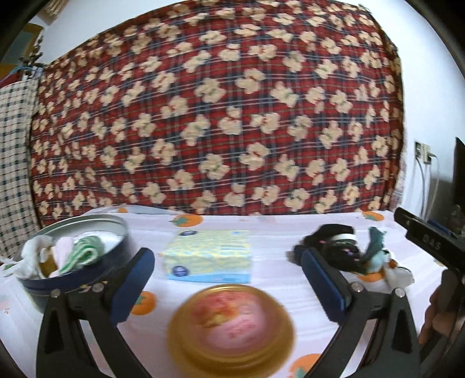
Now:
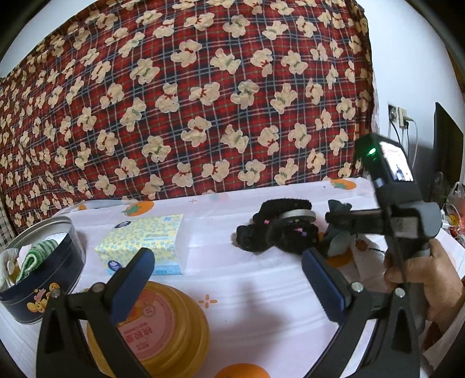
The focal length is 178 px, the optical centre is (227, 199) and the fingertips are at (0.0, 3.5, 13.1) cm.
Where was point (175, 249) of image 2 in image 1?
[251, 259]
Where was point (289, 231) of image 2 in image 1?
[338, 250]
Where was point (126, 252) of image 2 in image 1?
[201, 259]
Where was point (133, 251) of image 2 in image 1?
[209, 258]
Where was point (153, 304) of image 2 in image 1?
[250, 303]
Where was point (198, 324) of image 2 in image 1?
[289, 321]
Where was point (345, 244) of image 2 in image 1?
[380, 263]
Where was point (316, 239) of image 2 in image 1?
[358, 258]
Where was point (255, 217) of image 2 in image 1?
[305, 239]
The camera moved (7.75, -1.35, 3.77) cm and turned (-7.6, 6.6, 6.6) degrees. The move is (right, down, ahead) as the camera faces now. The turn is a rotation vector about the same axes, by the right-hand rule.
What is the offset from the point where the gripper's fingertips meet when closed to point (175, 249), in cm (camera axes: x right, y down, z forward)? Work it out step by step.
Match in image 1: (251, 259)
Lens distortion: too large to triangulate
Depth: about 20.8 cm
Right of the camera: about -6.4 cm
Down from the camera: about 6.2 cm
From the fingertips = (right, down, depth) - fingertips = (-6.4, 6.2, 20.8) - (0.0, 3.5, 13.1) = (-6.4, 2.7, 7.7) cm
Is that point where the fingertips would close? no
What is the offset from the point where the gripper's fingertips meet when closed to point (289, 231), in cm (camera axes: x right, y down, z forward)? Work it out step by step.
Match in image 1: (338, 250)
Lens distortion: too large to triangulate
Depth: about 24.4 cm
Right of the camera: about 9.0 cm
Down from the camera: about 4.6 cm
From the fingertips = (right, down, depth) - fingertips = (9.0, 4.6, 24.4) - (0.0, 3.5, 13.1) = (9.0, 1.1, 11.3) cm
Is that point where the fingertips would close? no
